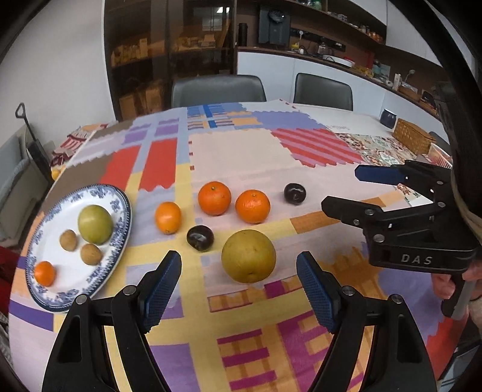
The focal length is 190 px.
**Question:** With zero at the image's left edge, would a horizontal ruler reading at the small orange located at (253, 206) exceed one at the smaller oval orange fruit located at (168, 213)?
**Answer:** Yes

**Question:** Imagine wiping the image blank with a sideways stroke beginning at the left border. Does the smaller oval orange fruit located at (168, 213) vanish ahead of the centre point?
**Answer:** Yes

